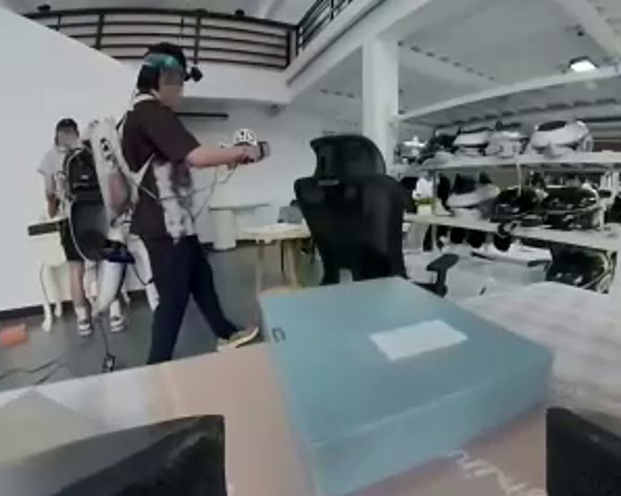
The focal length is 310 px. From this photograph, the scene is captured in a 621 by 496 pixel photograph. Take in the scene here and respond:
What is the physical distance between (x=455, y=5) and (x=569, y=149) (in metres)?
1.436

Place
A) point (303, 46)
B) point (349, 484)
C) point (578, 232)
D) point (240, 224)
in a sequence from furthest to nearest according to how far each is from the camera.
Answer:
point (240, 224) → point (303, 46) → point (578, 232) → point (349, 484)

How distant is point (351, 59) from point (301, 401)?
11.970 ft

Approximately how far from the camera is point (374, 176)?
102.5 centimetres

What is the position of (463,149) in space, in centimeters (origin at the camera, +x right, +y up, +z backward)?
(103.8, 71.3, -195.5)

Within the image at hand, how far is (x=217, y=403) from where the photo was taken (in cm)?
31.2

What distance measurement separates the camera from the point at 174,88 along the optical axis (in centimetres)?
143.1

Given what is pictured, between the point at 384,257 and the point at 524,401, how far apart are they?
913mm

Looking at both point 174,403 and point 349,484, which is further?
point 174,403

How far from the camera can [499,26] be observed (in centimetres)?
232.2

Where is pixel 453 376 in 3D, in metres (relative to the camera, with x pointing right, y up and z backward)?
(0.110, -0.103, -0.218)

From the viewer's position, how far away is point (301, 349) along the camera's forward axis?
0.296 meters

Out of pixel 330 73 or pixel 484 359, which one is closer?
pixel 484 359

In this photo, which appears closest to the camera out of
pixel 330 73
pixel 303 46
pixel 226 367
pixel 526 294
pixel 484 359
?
pixel 484 359

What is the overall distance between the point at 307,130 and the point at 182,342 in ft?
16.021

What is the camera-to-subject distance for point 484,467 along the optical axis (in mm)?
179

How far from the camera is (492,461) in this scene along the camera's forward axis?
0.183 meters

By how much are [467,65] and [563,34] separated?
1.373 metres

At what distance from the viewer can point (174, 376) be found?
0.372 metres

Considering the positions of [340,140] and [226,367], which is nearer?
[226,367]

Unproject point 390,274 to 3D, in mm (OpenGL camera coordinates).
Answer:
(301, -99, -1160)

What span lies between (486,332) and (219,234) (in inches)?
217.39

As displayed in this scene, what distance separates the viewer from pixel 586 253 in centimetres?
131.8
